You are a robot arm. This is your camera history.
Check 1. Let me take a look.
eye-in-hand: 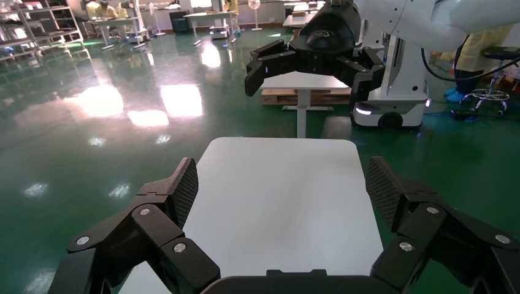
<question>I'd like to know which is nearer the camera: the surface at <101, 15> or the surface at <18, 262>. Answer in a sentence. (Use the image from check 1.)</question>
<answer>Of the surface at <101, 15> and the surface at <18, 262>, the shallower in depth is the surface at <18, 262>.</answer>
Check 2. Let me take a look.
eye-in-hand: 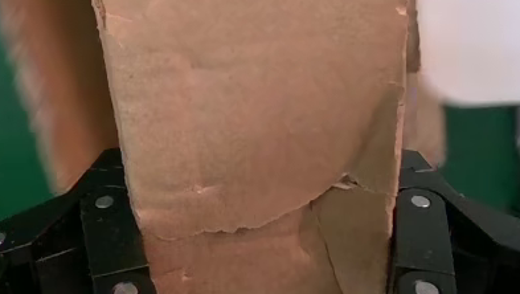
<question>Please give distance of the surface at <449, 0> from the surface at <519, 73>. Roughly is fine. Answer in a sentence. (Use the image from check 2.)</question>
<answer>The surface at <519, 73> lies at a distance from the surface at <449, 0> of about 0.1 m.</answer>
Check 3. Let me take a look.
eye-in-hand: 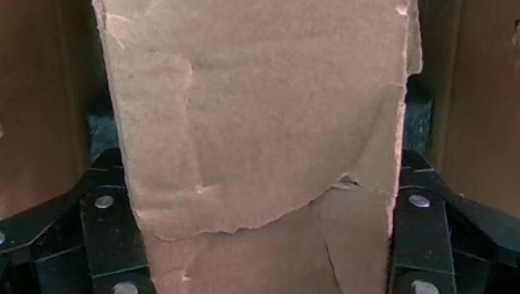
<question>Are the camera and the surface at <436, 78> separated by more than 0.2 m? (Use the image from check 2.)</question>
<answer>Yes</answer>
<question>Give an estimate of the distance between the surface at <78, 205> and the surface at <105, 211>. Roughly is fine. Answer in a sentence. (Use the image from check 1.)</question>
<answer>The vector from the surface at <78, 205> to the surface at <105, 211> has a length of 0.2 m.</answer>
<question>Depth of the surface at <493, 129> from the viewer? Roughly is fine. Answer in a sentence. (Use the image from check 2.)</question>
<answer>The distance from the camera to the surface at <493, 129> comes out to 0.9 m.</answer>
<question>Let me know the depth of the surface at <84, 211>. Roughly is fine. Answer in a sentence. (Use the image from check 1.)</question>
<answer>The z-distance from the camera to the surface at <84, 211> is 1.7 m.</answer>
